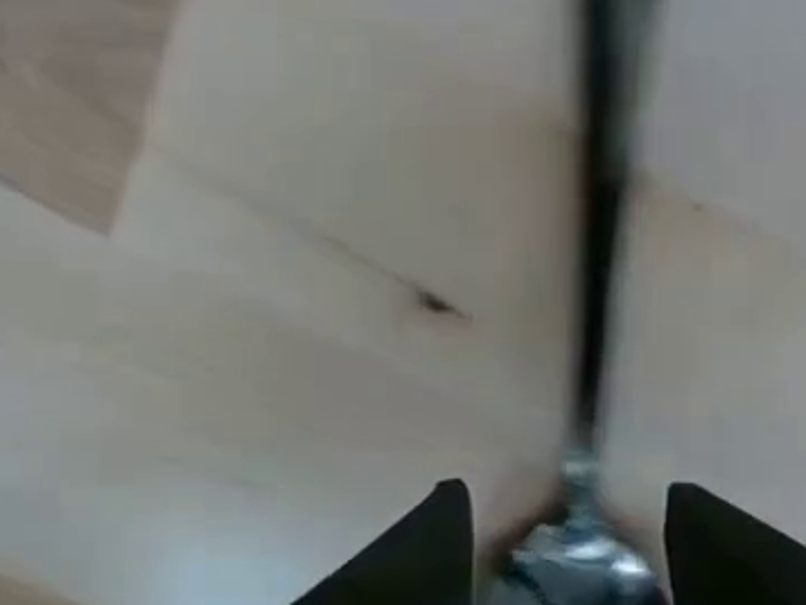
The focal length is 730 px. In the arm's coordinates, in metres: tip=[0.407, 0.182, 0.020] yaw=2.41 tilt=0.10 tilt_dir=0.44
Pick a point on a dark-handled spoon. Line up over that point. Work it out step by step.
Dark-handled spoon: pixel (594, 321)
Going straight down, the gripper lands at: (570, 445)
Error right in the picture ≈ 0.003 m
Error up in the picture ≈ 0.024 m
Picture right, in the arm's axes = (cos(yaw), sin(yaw)) = (cos(2.41), sin(2.41)) = (-0.744, 0.668)
Picture up, in the arm's axes = (-sin(yaw), cos(yaw)) = (-0.668, -0.744)
Move = error right · picture right + error up · picture up = 0.003 · (-0.744, 0.668) + 0.024 · (-0.668, -0.744) = (-0.018, -0.016) m
Goal = tip + move = (0.407, 0.182) + (-0.018, -0.016) = (0.389, 0.166) m
Length of the move = √((-0.018)² + (-0.016)²) = 0.024 m
Lined up already (within 0.02 m)? 0.024 ≥ 0.02, so no
